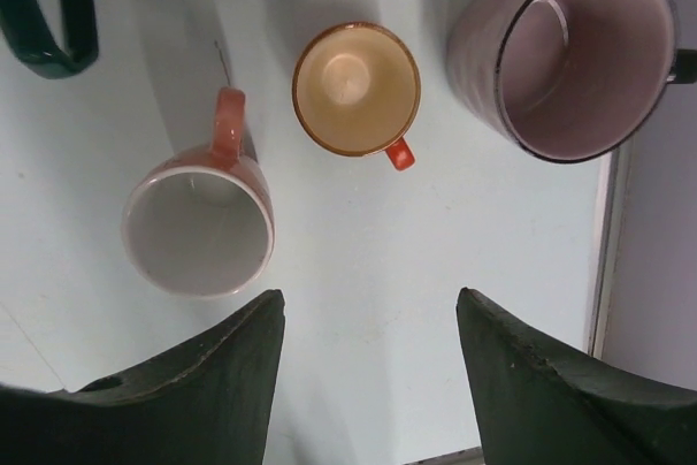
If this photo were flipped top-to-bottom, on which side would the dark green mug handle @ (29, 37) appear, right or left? left
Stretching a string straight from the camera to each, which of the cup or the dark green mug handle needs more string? the cup
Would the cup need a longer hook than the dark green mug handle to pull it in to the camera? yes
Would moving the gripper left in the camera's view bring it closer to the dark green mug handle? yes
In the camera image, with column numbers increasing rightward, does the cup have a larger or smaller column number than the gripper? smaller
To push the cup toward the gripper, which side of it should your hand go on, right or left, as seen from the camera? left
